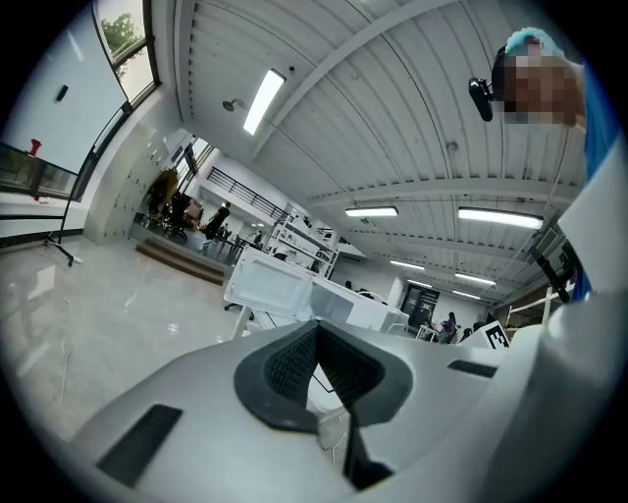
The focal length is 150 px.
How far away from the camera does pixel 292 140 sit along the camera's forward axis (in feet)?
6.999

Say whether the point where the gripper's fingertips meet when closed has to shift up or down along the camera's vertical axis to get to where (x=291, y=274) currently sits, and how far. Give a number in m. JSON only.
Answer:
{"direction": "down", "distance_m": 0.058}

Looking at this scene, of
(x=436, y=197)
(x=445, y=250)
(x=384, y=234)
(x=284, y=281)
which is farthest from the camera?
(x=384, y=234)

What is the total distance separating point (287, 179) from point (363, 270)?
11.671ft

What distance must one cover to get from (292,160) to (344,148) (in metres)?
1.171

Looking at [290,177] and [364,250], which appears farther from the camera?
[364,250]

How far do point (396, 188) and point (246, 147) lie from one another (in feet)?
9.964

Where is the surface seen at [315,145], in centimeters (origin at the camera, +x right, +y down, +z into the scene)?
(1.7, -167.2, 208.3)

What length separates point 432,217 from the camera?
2.300m

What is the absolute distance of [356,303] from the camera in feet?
1.604

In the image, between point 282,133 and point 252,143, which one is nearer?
point 282,133

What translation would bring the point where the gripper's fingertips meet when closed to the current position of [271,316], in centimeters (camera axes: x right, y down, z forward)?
(-20.1, 24.5, 50.6)

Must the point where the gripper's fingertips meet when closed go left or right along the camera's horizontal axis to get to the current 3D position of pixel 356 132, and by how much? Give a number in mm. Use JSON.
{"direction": "right", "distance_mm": 532}

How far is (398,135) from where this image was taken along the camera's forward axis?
1325 mm

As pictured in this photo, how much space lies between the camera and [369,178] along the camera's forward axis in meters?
2.288

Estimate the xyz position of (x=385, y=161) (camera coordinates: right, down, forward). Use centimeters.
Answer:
(100.5, -126.2, 180.5)

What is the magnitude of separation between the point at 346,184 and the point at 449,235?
2.400 m

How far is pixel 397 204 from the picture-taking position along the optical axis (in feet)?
8.234

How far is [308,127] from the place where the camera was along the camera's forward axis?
1761 millimetres

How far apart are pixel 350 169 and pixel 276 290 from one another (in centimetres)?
238.9

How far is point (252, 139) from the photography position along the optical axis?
7.633ft

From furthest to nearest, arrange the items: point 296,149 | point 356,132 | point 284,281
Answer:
point 296,149
point 356,132
point 284,281

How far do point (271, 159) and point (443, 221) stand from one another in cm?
366.1

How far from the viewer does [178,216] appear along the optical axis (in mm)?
2850

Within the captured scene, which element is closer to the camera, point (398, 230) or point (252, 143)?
point (252, 143)

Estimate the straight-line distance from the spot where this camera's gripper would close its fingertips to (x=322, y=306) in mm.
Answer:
729

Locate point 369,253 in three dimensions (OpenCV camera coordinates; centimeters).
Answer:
(169.6, 11.4, 440.3)
